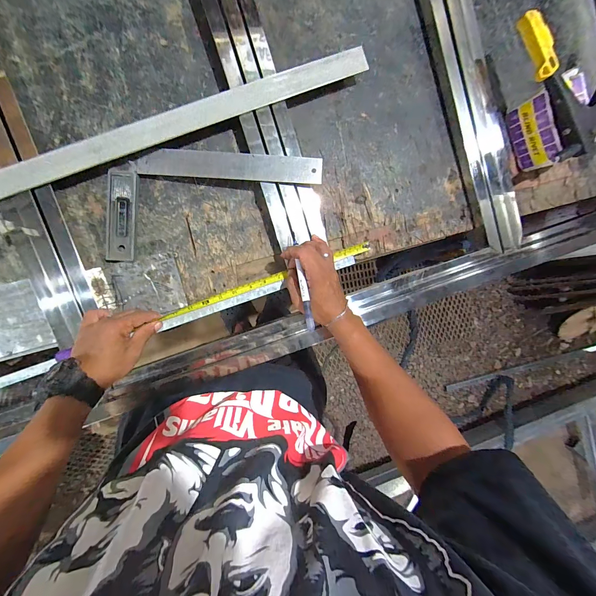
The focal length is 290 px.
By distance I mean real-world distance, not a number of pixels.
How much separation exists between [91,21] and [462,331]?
169.6cm

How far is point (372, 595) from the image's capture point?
0.182m

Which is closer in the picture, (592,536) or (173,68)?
(173,68)

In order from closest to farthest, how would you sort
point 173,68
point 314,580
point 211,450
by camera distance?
point 314,580 → point 211,450 → point 173,68

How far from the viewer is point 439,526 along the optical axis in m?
0.269

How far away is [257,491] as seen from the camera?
0.847ft

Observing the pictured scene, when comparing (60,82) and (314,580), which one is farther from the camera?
(60,82)

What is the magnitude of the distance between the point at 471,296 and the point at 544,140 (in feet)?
3.528

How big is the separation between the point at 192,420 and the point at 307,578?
0.225m

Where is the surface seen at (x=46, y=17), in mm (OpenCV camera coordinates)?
(-399, -444, 428)

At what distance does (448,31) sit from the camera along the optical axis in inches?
20.37

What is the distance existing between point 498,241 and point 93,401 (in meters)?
0.721

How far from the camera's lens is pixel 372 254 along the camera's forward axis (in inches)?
22.23

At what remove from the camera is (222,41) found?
1.450 ft

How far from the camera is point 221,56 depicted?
446 millimetres

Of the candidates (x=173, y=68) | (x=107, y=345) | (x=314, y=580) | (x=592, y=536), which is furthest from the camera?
(x=592, y=536)

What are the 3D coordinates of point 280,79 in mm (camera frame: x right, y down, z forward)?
(-30, -359, 464)

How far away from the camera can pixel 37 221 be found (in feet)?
1.400

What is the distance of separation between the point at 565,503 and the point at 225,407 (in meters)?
2.268

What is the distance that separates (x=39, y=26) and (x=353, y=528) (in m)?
0.780

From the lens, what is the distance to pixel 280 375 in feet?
1.850

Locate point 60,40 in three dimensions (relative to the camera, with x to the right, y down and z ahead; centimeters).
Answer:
(-38.0, -41.2, 43.5)
